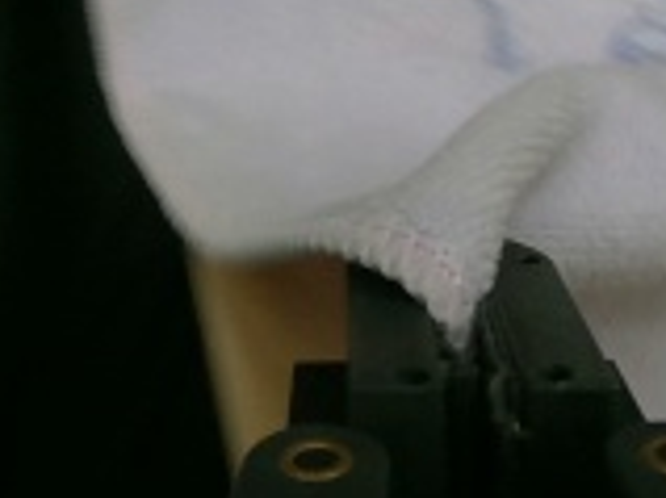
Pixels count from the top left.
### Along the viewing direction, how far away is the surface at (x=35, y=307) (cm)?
Somewhere near 21.2 cm.

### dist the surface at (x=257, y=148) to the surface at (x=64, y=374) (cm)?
About 7.1 cm apart.

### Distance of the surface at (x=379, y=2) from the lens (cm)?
Somewhere near 20.0 cm.

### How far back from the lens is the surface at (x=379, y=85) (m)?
Around 0.193 m.

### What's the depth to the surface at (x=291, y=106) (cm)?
Approximately 19.2 cm.

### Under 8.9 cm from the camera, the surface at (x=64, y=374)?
No.

